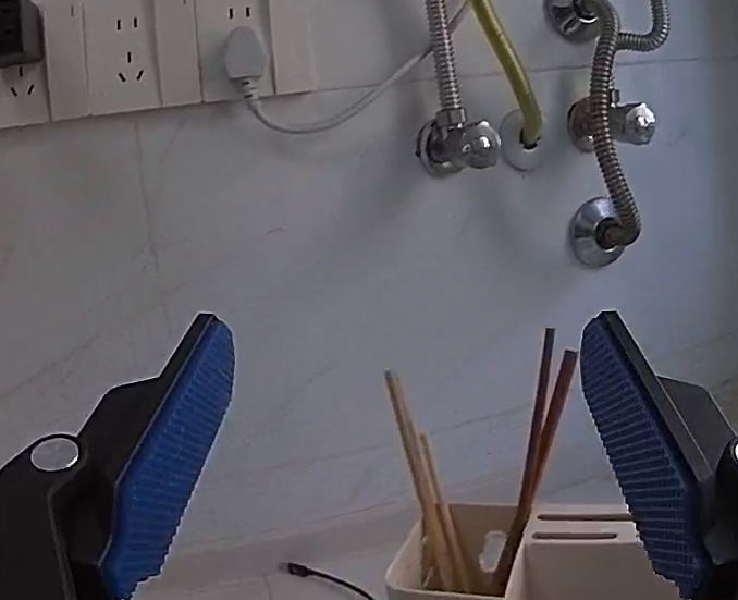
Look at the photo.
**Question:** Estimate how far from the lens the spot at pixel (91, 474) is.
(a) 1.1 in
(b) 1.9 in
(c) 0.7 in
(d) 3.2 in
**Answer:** d

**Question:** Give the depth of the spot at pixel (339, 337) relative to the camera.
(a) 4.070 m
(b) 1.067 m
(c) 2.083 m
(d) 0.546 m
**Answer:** d

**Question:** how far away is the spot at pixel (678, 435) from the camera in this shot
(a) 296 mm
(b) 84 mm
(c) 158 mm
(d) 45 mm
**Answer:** b

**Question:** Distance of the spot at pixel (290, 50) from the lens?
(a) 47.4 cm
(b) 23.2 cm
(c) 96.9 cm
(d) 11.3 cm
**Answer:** a

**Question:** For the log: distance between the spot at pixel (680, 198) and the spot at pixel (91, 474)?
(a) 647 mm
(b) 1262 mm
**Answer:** a

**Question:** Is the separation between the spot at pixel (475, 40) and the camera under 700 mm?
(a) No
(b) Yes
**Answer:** b

